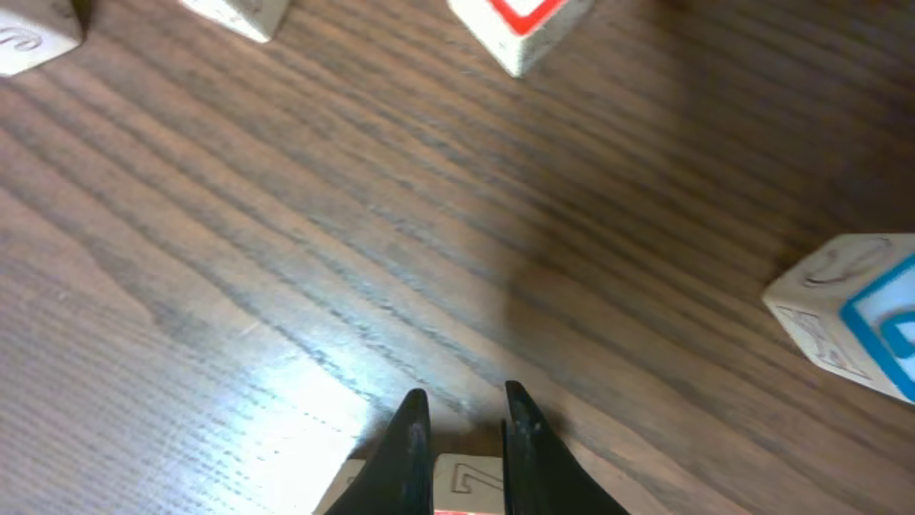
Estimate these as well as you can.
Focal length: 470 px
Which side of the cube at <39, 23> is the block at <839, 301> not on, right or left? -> left
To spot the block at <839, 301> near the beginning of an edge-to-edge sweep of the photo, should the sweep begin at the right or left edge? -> right
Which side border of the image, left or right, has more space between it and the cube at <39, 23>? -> right
